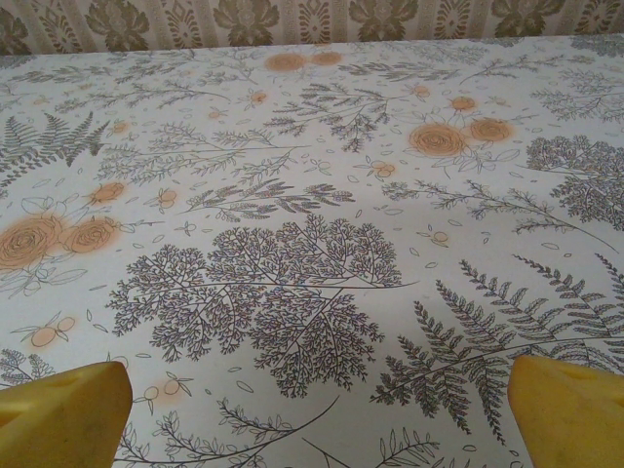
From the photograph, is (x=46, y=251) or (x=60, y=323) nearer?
(x=60, y=323)

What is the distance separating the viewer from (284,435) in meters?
0.155

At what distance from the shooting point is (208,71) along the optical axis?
370mm

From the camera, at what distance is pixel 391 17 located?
1.279 feet

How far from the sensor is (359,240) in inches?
8.65

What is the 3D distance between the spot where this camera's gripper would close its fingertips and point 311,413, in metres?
0.077

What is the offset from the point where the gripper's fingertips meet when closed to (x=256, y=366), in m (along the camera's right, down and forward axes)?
(-0.028, 0.025, 0.081)

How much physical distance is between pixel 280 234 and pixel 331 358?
8.2cm

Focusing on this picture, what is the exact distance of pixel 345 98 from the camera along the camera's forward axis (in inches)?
12.64

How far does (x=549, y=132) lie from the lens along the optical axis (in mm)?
276

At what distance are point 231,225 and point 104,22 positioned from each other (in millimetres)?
336

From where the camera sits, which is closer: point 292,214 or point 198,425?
point 198,425

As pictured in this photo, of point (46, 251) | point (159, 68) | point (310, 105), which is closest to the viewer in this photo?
point (46, 251)

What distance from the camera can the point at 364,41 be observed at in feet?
1.344

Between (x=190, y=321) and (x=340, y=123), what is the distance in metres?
0.188

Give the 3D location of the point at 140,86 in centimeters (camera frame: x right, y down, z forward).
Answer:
(-16.5, -14.0, 35.9)

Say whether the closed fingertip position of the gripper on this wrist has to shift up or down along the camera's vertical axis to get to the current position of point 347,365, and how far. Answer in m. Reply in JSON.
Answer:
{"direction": "down", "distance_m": 0.024}

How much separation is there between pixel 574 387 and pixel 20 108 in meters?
0.444

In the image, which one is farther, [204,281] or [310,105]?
[310,105]

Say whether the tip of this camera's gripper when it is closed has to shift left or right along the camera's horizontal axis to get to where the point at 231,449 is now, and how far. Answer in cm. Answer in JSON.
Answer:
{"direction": "left", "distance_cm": 3.5}

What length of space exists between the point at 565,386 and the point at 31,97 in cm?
45.6

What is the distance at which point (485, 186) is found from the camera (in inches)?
9.54

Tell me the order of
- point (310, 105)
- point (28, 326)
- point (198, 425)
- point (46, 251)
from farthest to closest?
point (310, 105), point (46, 251), point (28, 326), point (198, 425)

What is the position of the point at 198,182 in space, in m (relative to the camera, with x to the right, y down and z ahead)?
(-0.080, -0.035, 0.261)

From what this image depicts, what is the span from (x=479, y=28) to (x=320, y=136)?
242mm

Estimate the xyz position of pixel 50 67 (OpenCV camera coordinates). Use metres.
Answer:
(-0.280, -0.175, 0.398)

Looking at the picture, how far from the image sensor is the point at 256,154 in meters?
0.278
